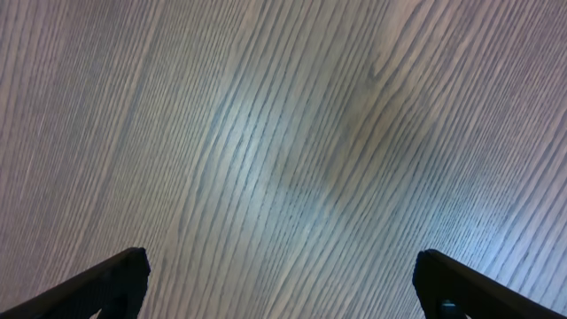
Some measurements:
point <104, 118> depth from viewpoint (centimeters)	29.1
point <271, 188> depth from viewpoint (centimeters)	27.9
point <205, 38> depth from viewpoint (centimeters)	27.4
point <171, 167> depth from viewpoint (centimeters)	28.8
point <80, 48> depth from viewpoint (centimeters)	28.8
point <99, 237> depth from viewpoint (centimeters)	30.3
